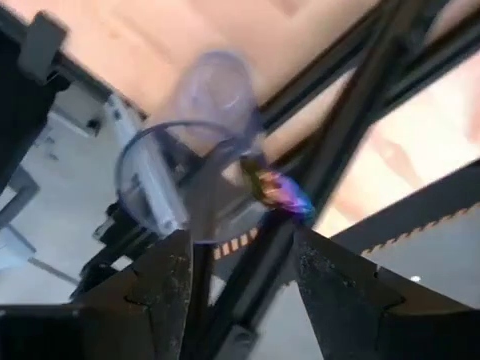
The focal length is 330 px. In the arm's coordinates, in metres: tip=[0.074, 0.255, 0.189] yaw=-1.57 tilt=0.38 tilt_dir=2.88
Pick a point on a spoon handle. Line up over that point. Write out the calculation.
Spoon handle: pixel (284, 195)
Going straight down, the gripper lands at: (256, 39)
Error right in the picture: about 0.017 m
Error up in the picture: about -0.022 m
Picture right, in the arm's axes = (cos(yaw), sin(yaw)) = (cos(-1.57), sin(-1.57)) = (0.001, -1.000)
Picture up, in the arm's axes = (-sin(yaw), cos(yaw)) = (1.000, 0.001)
Move = error right * picture right + error up * picture up = 0.017 * (0.001, -1.000) + (-0.022) * (1.000, 0.001) = (-0.022, -0.017) m
Goal = tip + move = (0.074, 0.255) + (-0.022, -0.017) = (0.052, 0.238) m
Distance to move = sqrt((-0.022)^2 + (-0.017)^2) = 0.028 m
Lined up to begin with (within 0.02 m)? 0.028 >= 0.02, so no
